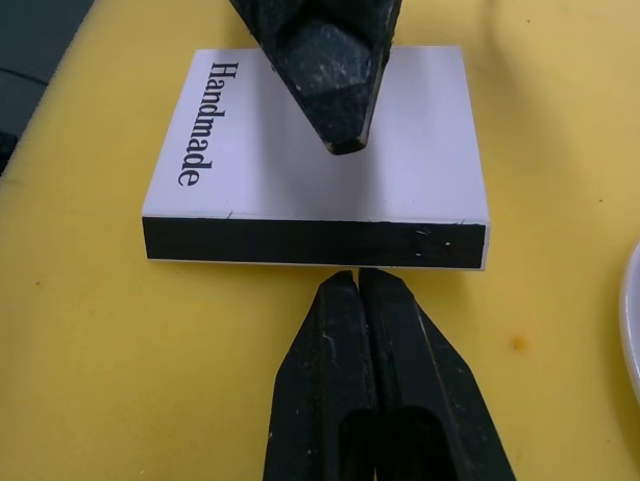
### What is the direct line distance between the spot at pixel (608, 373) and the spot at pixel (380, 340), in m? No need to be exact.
Approximately 0.07 metres.

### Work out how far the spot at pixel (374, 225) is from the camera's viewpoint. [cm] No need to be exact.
Approximately 10 centimetres.

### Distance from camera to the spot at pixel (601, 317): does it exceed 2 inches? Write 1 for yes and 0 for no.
1

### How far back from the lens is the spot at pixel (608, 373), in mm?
Approximately 103 millimetres.

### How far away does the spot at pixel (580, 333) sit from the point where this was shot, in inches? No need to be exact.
Approximately 4 inches.

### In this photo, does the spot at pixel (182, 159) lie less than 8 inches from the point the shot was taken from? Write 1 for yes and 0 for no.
1

